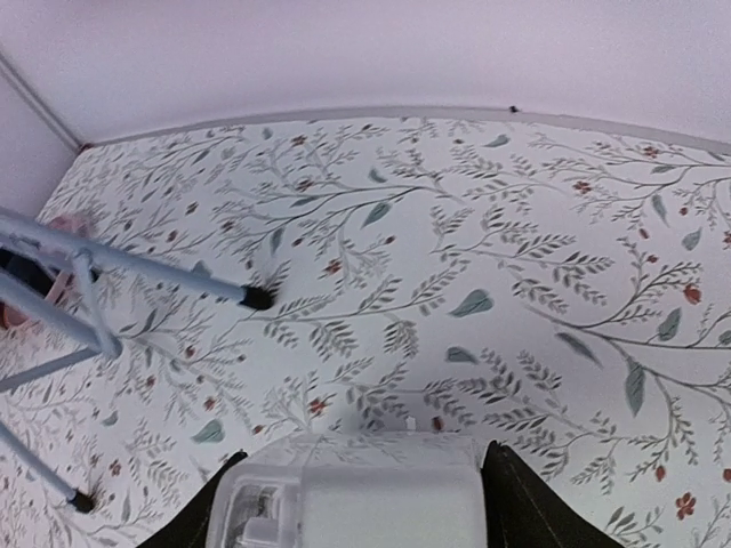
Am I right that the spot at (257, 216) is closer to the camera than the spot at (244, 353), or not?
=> No.
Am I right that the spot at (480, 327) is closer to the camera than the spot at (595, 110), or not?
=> Yes.
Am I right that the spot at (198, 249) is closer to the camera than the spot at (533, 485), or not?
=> No.
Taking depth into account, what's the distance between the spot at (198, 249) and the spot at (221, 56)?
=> 25.2 centimetres.
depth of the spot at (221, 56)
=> 41.7 centimetres.
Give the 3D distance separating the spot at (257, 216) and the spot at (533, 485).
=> 35.3 centimetres.
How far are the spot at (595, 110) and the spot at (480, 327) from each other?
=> 26.7 centimetres.
